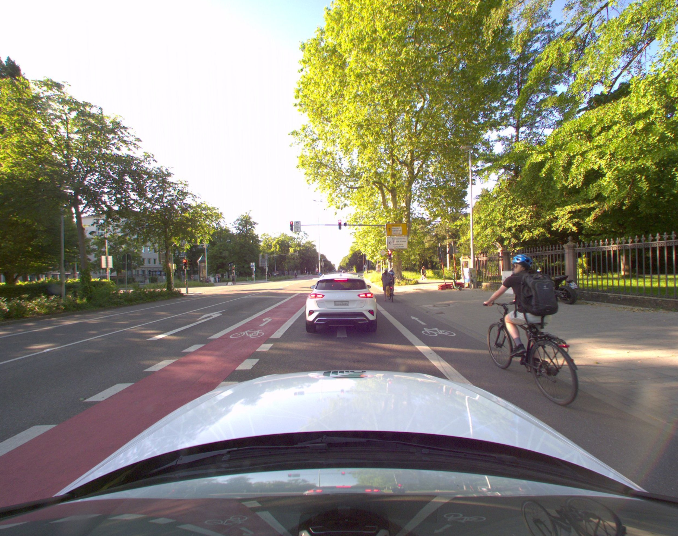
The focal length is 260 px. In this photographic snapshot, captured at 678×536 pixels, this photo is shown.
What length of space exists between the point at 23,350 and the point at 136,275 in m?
76.7

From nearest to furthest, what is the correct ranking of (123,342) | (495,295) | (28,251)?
(495,295), (123,342), (28,251)

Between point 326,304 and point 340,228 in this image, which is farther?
point 340,228

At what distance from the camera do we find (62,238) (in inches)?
710

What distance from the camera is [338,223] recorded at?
22.5 m

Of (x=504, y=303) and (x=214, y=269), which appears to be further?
(x=214, y=269)

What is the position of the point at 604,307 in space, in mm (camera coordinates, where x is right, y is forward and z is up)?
(7674, 7538, -1124)

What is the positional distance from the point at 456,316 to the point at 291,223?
1730 centimetres

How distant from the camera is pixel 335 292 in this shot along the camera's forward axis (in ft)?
20.5

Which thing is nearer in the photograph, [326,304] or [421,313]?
[326,304]

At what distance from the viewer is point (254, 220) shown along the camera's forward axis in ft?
222

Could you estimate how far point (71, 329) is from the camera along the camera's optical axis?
326 inches

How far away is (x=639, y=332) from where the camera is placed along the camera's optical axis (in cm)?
520

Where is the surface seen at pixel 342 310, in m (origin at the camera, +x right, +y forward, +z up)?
(0.09, 6.17, -0.99)

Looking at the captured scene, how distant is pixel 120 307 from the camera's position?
1524 cm

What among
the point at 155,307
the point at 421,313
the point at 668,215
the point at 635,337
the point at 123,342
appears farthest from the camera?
the point at 668,215

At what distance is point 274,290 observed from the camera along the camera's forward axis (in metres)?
21.7

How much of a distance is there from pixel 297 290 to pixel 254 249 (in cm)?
4737

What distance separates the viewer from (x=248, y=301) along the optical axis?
14172mm

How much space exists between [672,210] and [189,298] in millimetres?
34295

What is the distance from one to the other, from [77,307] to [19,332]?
19.6 feet

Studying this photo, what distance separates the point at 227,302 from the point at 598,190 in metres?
15.4

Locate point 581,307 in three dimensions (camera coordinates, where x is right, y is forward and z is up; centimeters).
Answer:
(730, 786, -117)
